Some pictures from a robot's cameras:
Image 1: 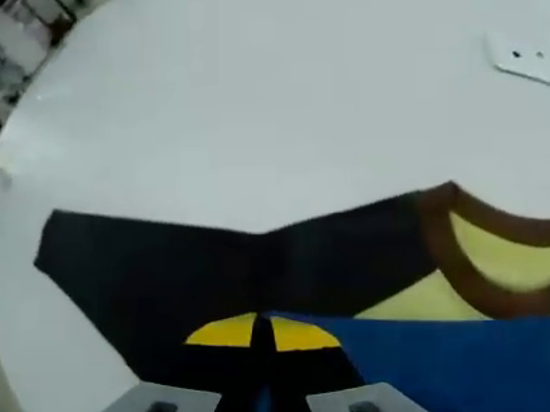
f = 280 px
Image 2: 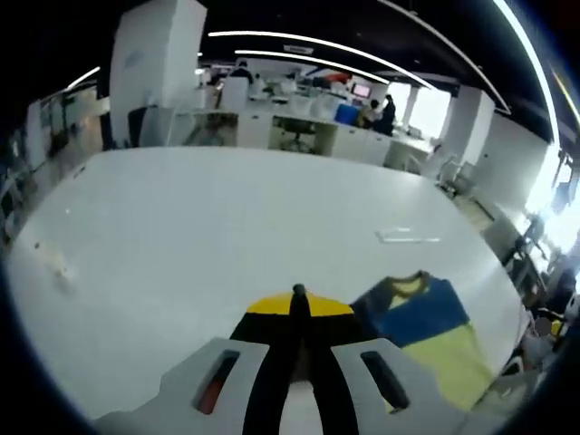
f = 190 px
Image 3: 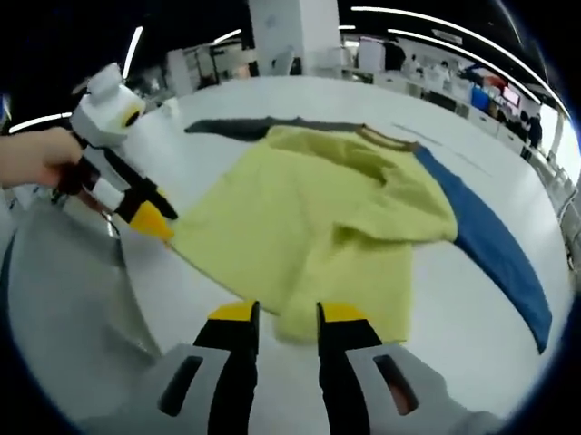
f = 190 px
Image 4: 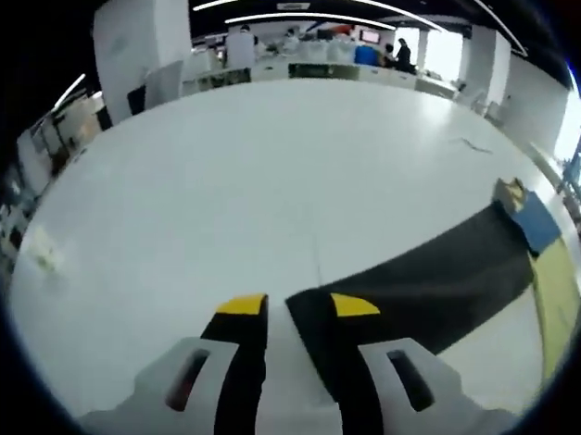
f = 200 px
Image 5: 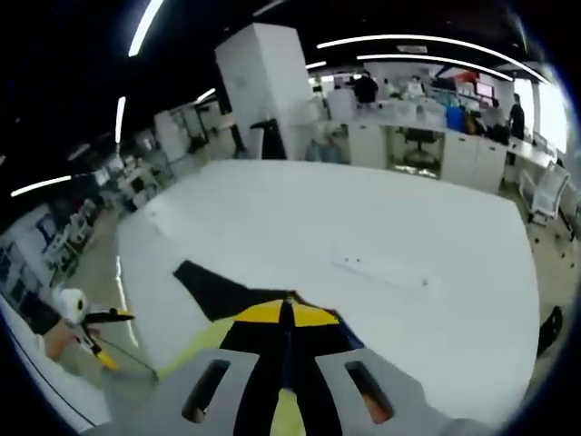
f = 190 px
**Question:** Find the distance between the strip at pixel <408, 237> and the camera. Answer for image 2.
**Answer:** 552 mm

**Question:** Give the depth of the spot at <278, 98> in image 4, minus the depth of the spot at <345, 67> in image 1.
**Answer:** 240 mm

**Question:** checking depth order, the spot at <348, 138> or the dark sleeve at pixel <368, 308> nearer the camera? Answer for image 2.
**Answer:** the dark sleeve at pixel <368, 308>

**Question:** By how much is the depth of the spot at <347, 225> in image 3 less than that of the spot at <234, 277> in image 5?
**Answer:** 373 mm

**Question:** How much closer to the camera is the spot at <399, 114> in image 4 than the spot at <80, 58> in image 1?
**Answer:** 218 mm

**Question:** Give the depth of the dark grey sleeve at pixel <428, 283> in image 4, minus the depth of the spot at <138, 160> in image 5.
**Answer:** -4191 mm

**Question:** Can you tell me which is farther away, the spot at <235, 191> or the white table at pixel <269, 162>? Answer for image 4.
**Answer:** the white table at pixel <269, 162>

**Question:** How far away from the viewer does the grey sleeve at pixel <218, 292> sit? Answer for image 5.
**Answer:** 504 mm

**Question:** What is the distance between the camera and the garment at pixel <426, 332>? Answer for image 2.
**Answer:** 287 mm

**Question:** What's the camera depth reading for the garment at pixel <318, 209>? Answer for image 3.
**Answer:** 204 mm

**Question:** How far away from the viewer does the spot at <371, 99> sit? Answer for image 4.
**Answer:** 471 mm

